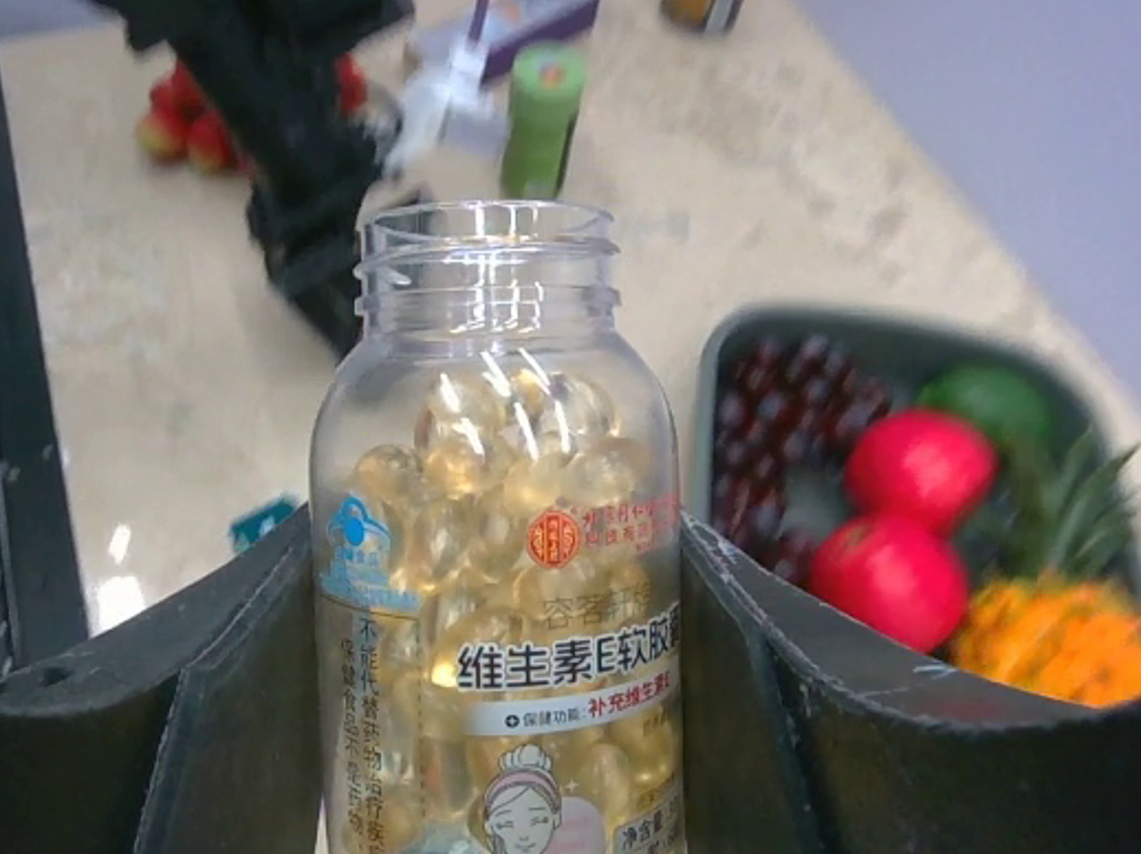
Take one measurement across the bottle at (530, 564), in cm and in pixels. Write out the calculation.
Physical size ≈ 4.6 cm
Endpoints: (317, 568), (678, 562)
Size in pixels = √((678 − 317)² + (568 − 562)²) = 361 px
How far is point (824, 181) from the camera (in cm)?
70.7
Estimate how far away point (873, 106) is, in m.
0.762
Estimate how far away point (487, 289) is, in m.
0.105
